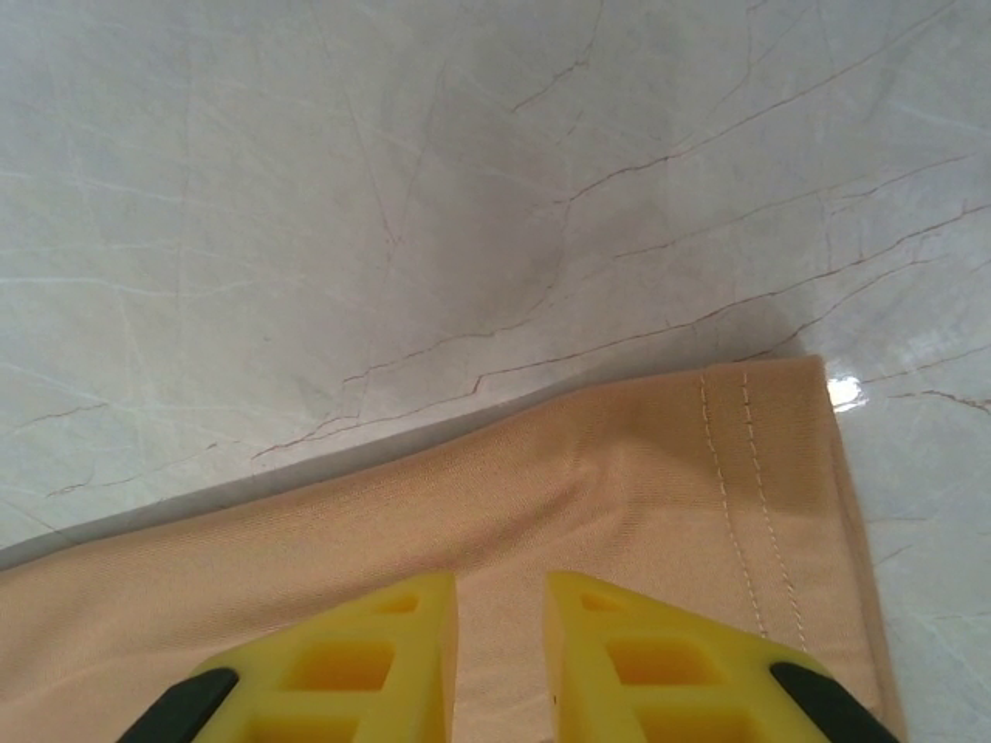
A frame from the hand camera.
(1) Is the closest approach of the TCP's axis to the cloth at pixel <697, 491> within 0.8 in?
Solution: No.
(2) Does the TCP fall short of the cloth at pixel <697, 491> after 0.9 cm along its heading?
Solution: Yes.
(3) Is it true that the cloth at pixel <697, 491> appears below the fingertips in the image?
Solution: No.
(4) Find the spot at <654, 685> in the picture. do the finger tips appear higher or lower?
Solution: Higher.
